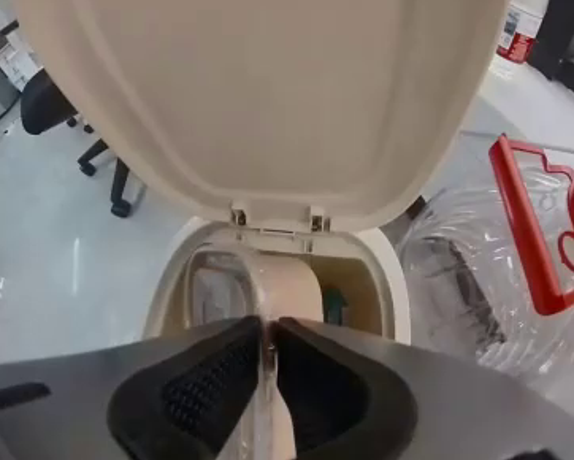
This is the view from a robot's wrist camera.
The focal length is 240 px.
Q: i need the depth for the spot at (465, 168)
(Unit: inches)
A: about 14.8 in
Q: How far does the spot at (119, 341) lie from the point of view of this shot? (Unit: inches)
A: about 22.1 in
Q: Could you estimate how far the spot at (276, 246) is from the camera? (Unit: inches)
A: about 8.2 in
